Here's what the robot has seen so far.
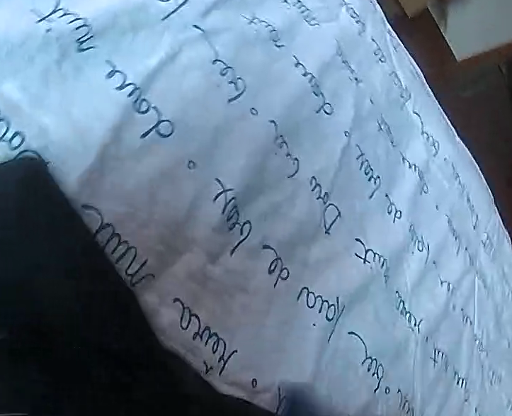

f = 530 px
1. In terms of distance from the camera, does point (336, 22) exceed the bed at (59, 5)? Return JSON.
{"value": true}
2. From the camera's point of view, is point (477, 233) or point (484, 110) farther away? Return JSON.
{"value": "point (484, 110)"}
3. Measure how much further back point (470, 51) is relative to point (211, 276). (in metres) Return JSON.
{"value_m": 2.06}
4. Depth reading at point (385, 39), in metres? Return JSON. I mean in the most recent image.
{"value_m": 0.49}
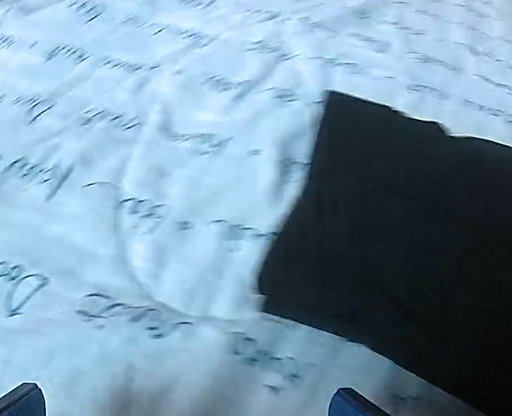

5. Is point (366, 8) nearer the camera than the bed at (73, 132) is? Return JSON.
{"value": false}
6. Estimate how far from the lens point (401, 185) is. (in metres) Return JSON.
{"value_m": 0.29}
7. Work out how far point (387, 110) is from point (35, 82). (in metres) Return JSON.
{"value_m": 0.25}
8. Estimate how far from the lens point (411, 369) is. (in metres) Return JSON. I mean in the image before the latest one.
{"value_m": 0.37}
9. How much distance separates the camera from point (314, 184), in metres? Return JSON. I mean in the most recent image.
{"value_m": 0.29}
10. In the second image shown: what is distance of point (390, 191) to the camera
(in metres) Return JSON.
{"value_m": 0.28}
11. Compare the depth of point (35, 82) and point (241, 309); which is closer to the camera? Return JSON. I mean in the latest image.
{"value": "point (241, 309)"}
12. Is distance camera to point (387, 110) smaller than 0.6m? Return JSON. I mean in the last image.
{"value": true}
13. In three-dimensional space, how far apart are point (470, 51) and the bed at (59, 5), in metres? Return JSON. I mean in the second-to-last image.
{"value_m": 2.47}
